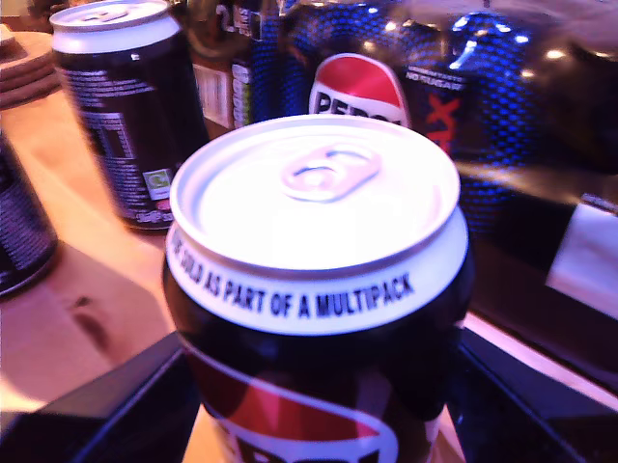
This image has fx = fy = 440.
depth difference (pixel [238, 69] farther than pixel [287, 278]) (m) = 0.19
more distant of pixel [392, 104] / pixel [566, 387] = pixel [392, 104]
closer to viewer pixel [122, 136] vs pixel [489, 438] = pixel [489, 438]
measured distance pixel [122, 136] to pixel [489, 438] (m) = 0.20
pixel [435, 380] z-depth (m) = 0.08
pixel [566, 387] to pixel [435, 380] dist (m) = 0.03
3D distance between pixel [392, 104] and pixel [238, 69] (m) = 0.11
